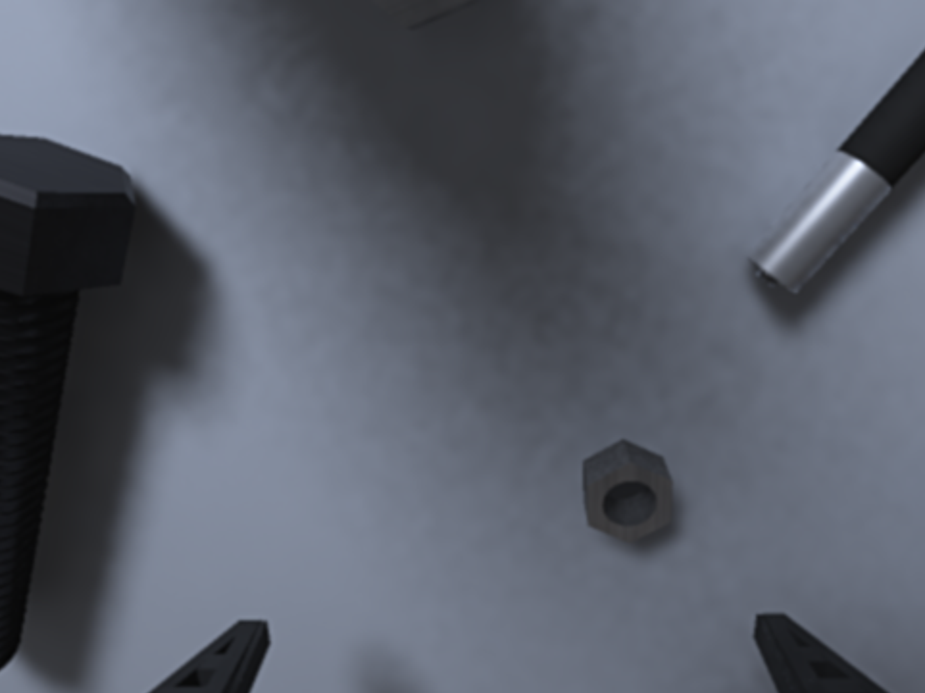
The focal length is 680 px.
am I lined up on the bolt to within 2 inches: No.
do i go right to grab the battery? Yes.
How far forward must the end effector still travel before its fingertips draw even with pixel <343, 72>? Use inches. 1.0 inches.
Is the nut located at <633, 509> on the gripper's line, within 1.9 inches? Yes.
